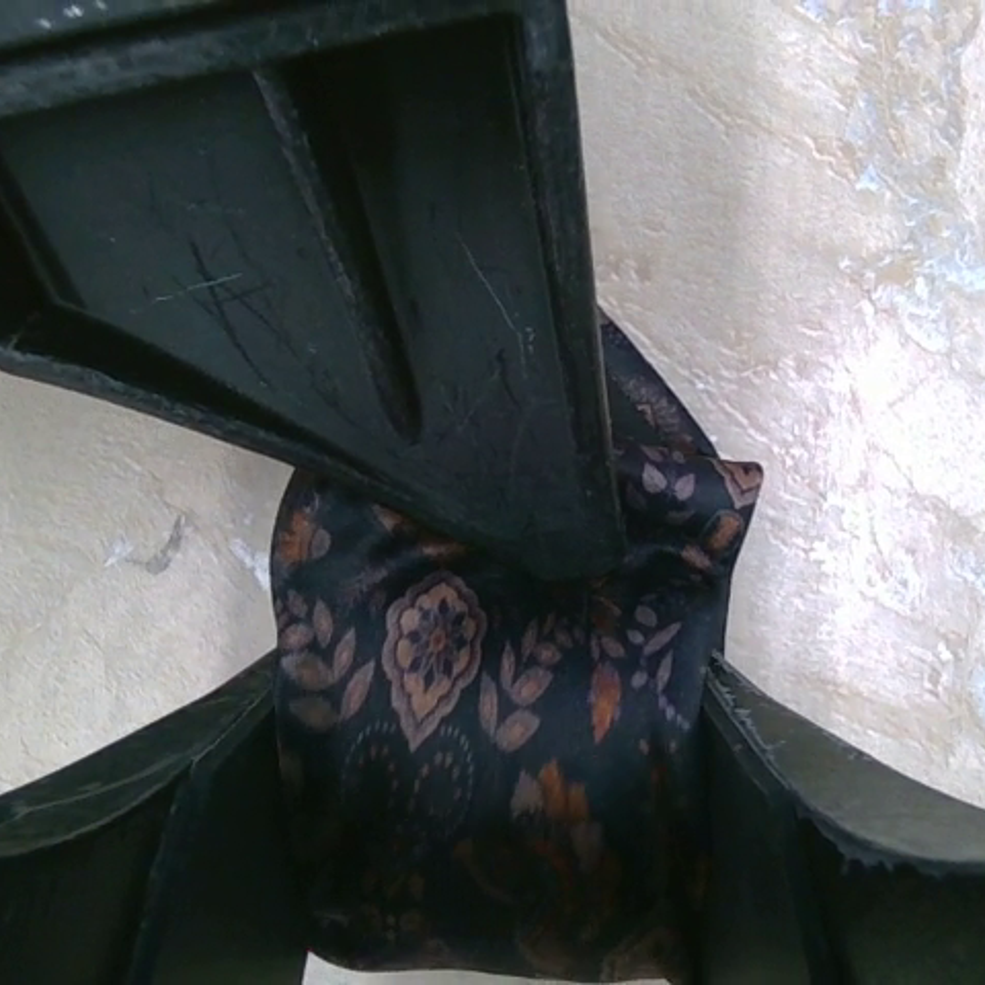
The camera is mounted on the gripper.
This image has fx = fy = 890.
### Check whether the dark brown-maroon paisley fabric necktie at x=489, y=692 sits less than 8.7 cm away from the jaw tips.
yes

